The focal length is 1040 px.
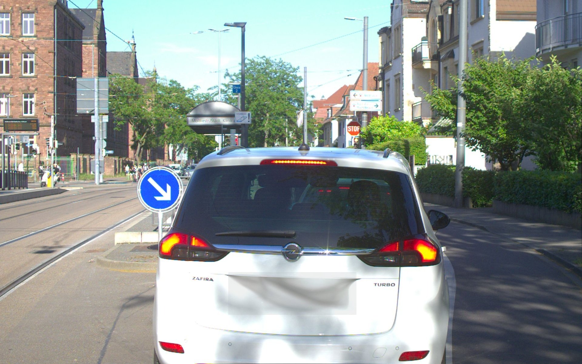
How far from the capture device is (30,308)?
36.0 ft

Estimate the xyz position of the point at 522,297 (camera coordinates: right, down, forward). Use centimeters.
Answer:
(279, 142, 1245)

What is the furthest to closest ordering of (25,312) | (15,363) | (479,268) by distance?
(479,268)
(25,312)
(15,363)

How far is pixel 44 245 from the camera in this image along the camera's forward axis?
1926 centimetres

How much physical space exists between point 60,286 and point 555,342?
621cm

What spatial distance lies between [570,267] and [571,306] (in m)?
4.74

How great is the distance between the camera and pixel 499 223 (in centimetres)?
2631

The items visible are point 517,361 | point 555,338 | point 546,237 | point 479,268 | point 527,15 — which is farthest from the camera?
point 527,15

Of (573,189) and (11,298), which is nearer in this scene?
(11,298)

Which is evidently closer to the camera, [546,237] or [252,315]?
[252,315]

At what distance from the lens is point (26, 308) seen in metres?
10.9

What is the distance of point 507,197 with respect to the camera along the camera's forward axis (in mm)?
30615

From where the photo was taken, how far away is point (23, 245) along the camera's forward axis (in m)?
19.3

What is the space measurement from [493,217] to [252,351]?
24.2 meters

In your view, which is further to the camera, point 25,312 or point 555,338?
point 25,312

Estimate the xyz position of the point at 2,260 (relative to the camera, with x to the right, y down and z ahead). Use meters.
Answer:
(-4.47, 1.28, 16.21)

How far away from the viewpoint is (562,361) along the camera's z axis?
27.8ft

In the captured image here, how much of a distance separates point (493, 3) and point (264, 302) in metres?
47.2

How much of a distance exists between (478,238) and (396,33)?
178 feet

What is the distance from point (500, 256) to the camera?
1797 centimetres

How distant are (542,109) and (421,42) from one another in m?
38.2

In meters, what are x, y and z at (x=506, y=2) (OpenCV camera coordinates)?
(10.39, -8.32, 49.55)

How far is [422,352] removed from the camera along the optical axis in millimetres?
5740
